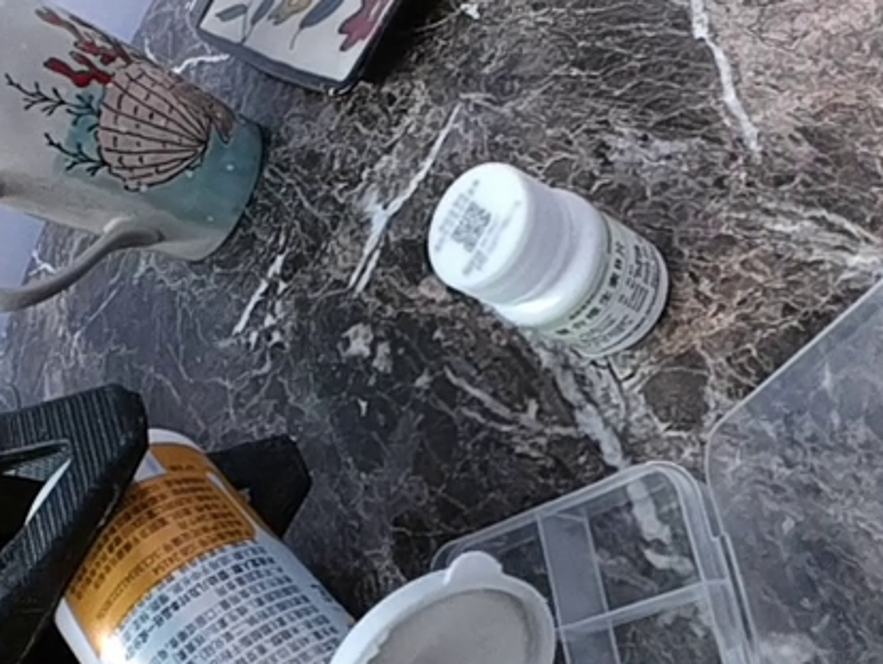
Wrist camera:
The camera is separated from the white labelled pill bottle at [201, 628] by 11.3 centimetres.
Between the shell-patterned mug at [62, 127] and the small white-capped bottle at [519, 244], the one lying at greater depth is the shell-patterned mug.
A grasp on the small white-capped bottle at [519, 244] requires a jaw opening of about 2.8 centimetres.
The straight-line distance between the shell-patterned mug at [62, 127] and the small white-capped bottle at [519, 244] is 20.4 centimetres.
